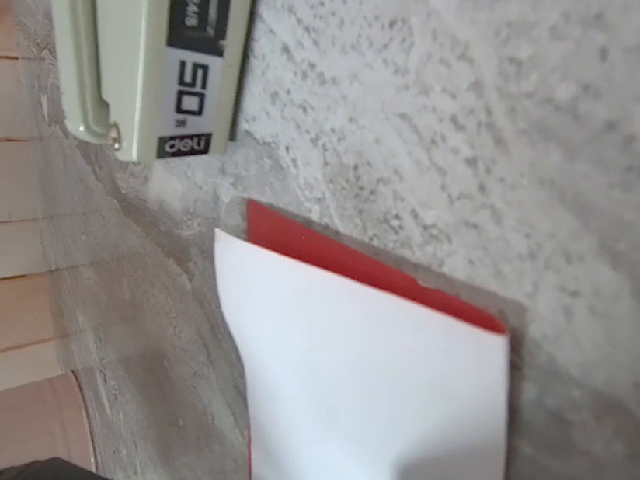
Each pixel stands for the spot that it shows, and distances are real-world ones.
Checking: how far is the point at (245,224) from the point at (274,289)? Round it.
Approximately 2 centimeters

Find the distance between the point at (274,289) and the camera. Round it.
Approximately 12 centimeters

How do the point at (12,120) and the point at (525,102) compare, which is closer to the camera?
The point at (525,102)

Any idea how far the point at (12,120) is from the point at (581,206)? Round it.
Approximately 55 centimeters

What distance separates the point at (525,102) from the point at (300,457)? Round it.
Approximately 9 centimeters

